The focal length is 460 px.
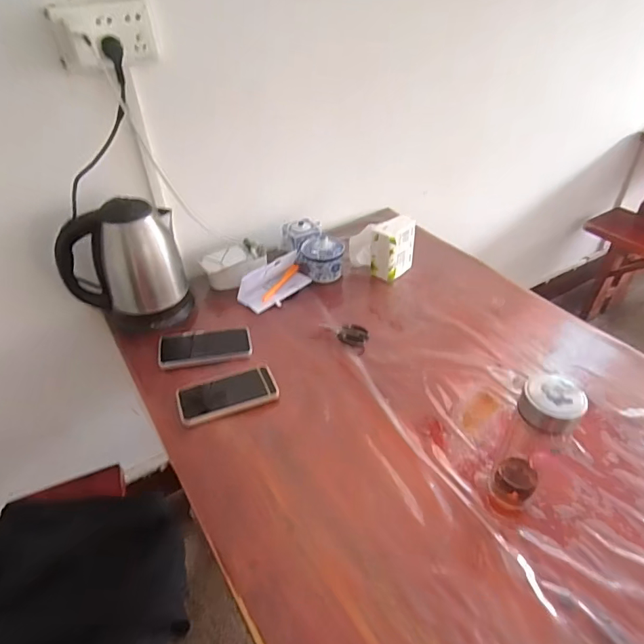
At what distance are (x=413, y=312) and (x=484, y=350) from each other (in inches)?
6.15

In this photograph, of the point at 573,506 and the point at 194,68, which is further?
the point at 194,68

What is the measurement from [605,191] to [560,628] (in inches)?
71.60

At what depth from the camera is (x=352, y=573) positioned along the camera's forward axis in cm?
54.1

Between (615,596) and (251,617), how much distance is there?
1.370 ft

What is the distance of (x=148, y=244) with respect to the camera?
0.826 metres

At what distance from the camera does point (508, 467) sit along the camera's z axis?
621mm

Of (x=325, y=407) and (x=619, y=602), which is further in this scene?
(x=325, y=407)

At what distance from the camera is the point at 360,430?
706 mm

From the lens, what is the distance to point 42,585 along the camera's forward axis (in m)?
0.777

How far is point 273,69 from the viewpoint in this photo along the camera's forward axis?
106.0 centimetres

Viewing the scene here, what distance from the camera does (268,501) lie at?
0.605 metres

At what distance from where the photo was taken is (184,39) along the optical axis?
37.50 inches

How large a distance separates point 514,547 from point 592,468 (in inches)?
7.19

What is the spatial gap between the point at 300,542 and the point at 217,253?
654mm

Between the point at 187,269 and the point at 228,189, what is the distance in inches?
10.32

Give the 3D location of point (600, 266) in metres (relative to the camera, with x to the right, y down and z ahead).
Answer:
(1.147, -0.228, 1.877)

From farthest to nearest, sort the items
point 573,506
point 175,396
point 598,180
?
1. point 598,180
2. point 175,396
3. point 573,506

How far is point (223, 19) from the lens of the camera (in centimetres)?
97.4

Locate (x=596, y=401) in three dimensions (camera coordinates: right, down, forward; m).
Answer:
(0.454, 0.131, 0.751)

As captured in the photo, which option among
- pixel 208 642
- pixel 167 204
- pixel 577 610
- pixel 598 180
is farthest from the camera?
pixel 598 180

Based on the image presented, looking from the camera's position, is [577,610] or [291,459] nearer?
[577,610]

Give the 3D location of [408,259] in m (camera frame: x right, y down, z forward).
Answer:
(0.194, -0.139, 1.024)
